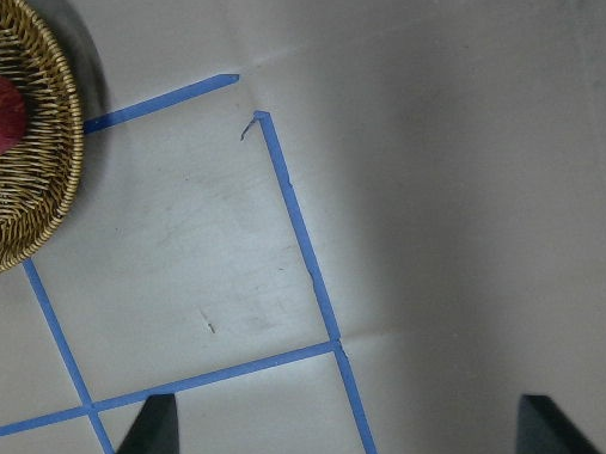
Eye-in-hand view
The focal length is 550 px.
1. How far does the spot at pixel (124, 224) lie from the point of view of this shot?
463 mm.
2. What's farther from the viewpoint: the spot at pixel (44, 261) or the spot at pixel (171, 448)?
The farther one is the spot at pixel (44, 261).
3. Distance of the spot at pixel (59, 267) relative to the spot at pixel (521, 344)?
approx 398 mm
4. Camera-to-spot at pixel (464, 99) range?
Somewhere near 423 mm.
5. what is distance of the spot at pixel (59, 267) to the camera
The spot at pixel (59, 267) sits about 476 mm away.
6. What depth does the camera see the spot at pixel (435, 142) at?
Maybe 431 mm.
